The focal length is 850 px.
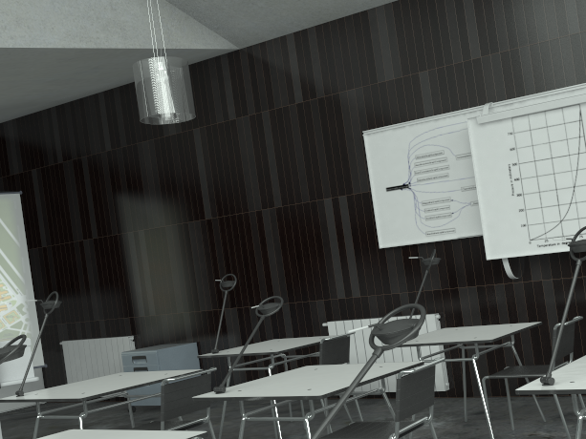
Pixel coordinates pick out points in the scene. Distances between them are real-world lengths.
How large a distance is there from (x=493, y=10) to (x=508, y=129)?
995 millimetres

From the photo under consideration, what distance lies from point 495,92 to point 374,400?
8.93 ft

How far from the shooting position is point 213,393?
375 cm

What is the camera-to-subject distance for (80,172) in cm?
922

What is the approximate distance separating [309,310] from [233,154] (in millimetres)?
1648

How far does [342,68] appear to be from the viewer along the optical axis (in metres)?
7.28

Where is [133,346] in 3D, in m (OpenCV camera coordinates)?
(-1.65, 1.33, 8.83)

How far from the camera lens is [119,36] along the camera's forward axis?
6.74 m

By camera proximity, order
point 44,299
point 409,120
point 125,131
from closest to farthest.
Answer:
point 409,120
point 125,131
point 44,299

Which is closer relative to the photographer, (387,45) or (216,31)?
(387,45)

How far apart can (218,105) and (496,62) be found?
2.78m

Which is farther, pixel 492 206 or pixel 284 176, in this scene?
pixel 284 176

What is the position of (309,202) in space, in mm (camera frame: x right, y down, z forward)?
(145, -146, 7485)

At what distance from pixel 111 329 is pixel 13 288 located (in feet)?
3.52

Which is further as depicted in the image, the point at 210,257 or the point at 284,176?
the point at 210,257

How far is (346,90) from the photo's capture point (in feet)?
23.8

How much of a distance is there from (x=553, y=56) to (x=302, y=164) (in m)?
2.36

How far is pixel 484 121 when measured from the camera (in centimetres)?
625

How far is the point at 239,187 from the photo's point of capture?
26.1ft

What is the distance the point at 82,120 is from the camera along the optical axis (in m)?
9.19

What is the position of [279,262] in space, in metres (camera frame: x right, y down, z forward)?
(-0.12, 0.40, 7.69)

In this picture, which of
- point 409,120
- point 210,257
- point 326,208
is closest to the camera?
point 409,120

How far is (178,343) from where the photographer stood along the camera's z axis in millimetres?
8467
